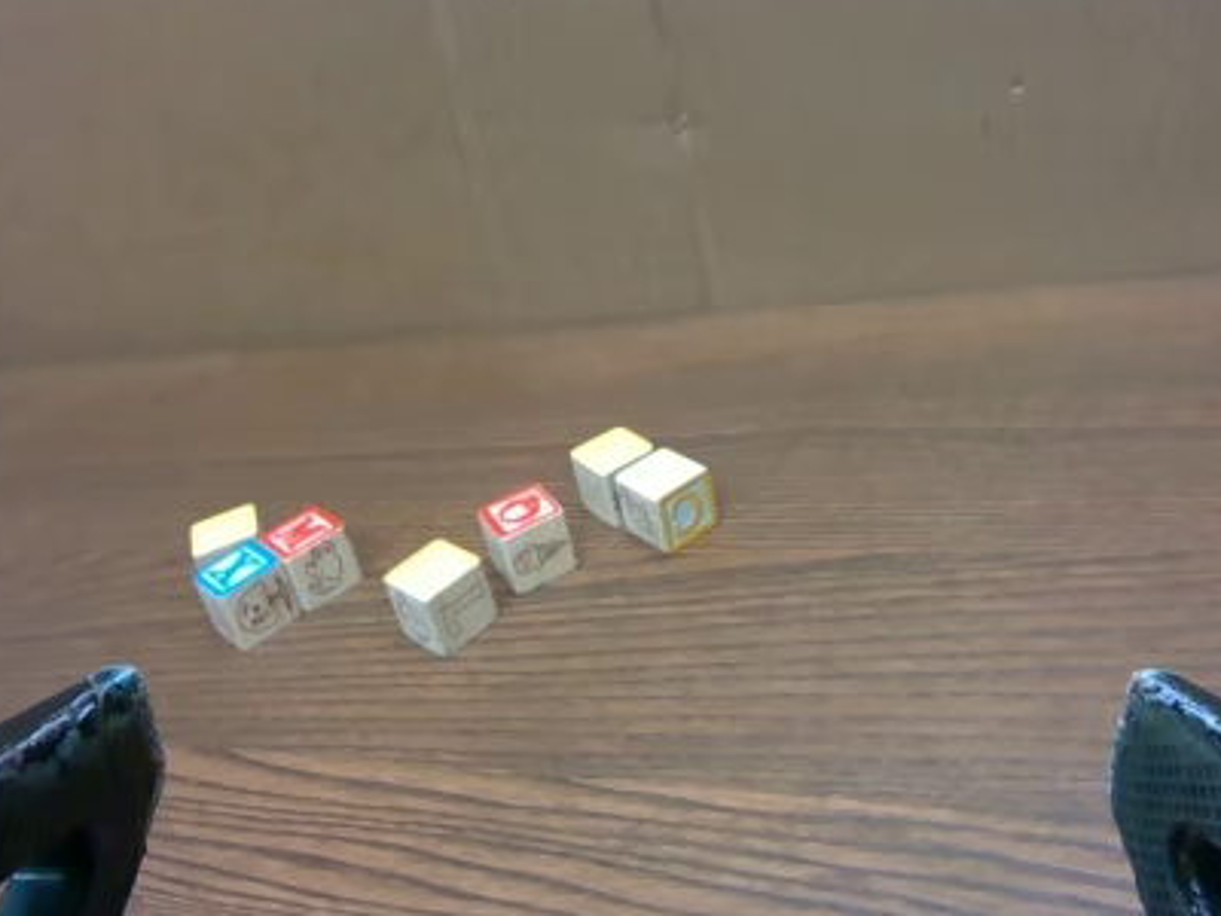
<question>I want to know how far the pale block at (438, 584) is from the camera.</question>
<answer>Somewhere near 38.8 centimeters.</answer>
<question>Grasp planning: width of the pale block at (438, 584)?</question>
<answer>Around 3.8 centimeters, I'd say.</answer>
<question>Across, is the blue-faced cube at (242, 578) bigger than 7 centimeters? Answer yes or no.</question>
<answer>No.</answer>
